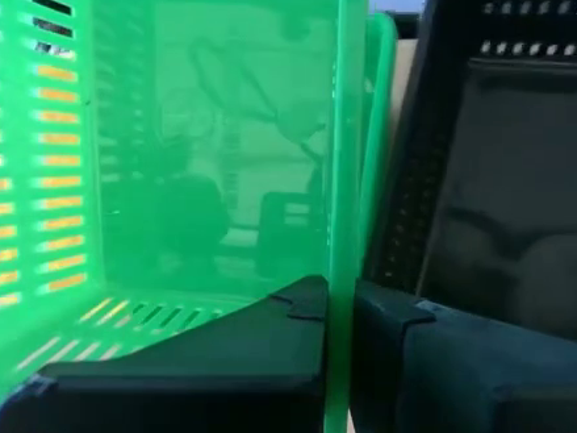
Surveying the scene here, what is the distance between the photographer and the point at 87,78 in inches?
7.86

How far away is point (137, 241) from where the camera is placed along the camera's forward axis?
0.206 meters

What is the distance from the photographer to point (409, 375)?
6.0 centimetres

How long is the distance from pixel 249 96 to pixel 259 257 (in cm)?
7.2

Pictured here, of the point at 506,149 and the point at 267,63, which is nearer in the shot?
the point at 267,63

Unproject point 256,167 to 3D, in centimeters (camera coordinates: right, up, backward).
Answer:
(-1.4, 2.2, -19.2)

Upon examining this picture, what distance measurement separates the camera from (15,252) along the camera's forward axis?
0.564ft

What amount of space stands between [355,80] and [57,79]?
6.14 inches

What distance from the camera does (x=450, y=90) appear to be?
0.211 m

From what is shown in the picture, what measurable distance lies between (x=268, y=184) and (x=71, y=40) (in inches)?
4.33

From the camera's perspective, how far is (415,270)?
21.3 cm

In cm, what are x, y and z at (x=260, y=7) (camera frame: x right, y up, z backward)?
(-1.2, 9.0, -18.4)

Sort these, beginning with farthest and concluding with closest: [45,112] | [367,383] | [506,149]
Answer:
1. [506,149]
2. [45,112]
3. [367,383]

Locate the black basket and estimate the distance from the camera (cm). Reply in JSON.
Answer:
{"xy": [540, 207], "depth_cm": 20.0}

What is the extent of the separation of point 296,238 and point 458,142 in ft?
0.336

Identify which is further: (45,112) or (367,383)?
(45,112)

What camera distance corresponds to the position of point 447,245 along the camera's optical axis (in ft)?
0.703

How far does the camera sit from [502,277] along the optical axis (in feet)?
0.659
